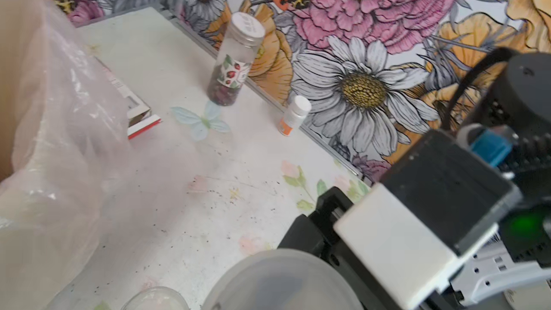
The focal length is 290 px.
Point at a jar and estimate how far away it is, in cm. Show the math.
Pixel: (244, 36)
Endpoints: (215, 102), (252, 16)
Size in pixels = √((252 - 215)² + (102 - 16)²) = 94 px
True size ≈ 17.5 cm
Depth = focal length × true size / size in pixels = 290 × 17.5 / 94 = 54.0 cm
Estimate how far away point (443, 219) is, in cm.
8.3
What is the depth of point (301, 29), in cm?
65.8
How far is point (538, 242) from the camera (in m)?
0.19
